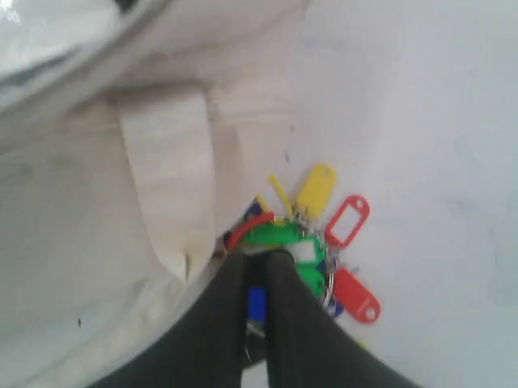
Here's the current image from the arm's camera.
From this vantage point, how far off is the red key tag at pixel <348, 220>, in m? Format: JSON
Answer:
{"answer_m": 0.338}
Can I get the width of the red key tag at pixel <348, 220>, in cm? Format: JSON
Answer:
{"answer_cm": 2.4}
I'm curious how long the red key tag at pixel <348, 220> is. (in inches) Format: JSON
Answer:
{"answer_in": 2.0}
